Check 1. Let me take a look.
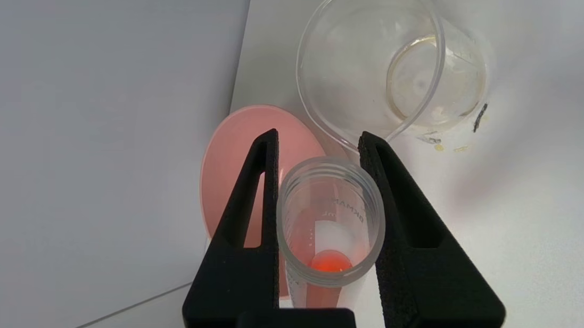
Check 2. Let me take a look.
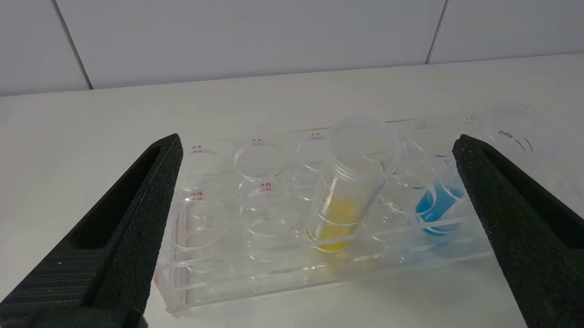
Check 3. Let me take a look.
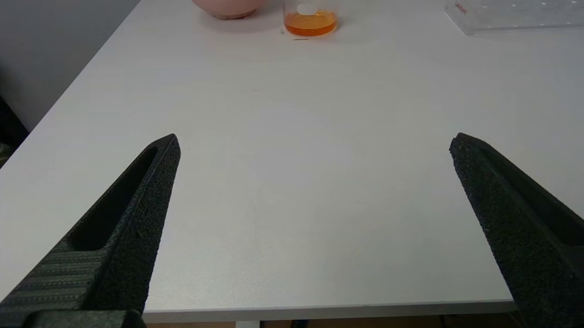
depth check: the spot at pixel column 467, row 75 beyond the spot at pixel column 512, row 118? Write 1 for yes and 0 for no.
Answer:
1
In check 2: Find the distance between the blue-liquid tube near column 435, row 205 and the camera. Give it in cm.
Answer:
21.5
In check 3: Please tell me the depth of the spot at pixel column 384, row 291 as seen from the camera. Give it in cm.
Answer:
21.1
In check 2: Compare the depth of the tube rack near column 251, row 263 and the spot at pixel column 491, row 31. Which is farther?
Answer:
spot at pixel column 491, row 31
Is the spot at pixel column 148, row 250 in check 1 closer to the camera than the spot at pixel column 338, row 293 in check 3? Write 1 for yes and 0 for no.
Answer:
0
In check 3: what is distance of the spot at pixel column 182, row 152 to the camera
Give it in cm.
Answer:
30.8
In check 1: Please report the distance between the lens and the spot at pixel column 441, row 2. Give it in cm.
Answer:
24.2
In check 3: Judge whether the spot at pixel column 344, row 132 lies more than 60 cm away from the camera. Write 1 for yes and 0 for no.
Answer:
0
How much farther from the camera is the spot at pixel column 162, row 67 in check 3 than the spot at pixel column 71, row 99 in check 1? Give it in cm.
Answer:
14.7
